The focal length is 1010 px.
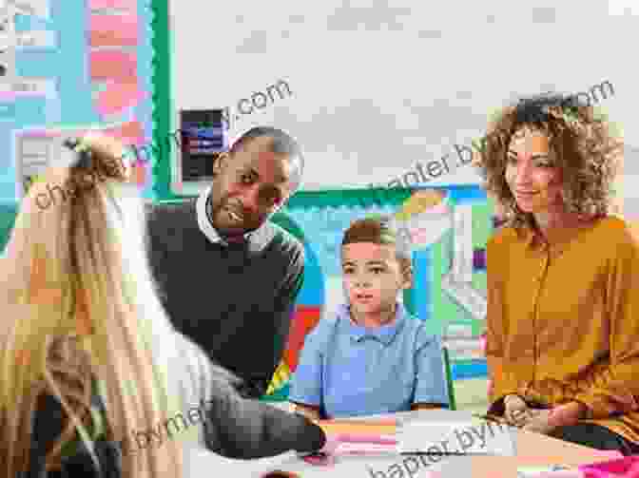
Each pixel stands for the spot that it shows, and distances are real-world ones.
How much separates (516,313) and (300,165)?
33.1 inches

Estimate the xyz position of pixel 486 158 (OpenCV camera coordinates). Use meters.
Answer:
(0.52, -0.25, 3.16)

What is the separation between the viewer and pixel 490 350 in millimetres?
3062

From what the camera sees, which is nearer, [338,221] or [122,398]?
[122,398]

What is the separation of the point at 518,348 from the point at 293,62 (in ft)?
3.77

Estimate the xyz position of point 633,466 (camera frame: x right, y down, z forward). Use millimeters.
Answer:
(606, 438, 1943)

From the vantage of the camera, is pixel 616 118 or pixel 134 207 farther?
pixel 616 118

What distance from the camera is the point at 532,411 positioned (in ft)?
9.41

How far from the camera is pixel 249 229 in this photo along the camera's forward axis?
3.24m

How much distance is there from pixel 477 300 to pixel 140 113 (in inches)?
50.9

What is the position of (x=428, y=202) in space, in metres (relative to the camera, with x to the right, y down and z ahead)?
(0.37, -0.12, 3.42)

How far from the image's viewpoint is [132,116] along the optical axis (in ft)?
10.3

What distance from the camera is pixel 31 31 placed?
3.07m

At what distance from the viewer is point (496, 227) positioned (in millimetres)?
3469

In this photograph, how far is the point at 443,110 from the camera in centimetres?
337

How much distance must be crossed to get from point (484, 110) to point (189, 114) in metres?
0.99

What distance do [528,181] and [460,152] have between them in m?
0.42

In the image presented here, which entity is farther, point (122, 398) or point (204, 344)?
point (204, 344)

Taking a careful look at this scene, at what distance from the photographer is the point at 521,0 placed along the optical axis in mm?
3404

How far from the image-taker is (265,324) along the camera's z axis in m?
3.30

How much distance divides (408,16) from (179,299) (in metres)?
1.19
